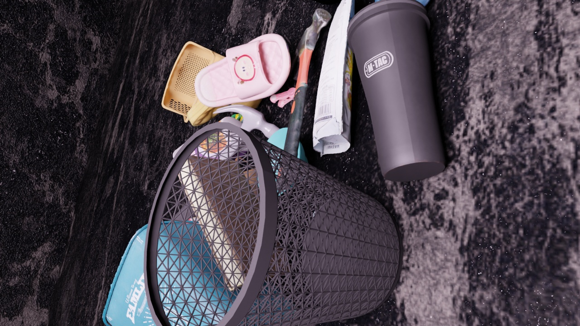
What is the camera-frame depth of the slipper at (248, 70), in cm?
76.8
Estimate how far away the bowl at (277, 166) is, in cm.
71.0
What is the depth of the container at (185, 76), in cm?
106.9
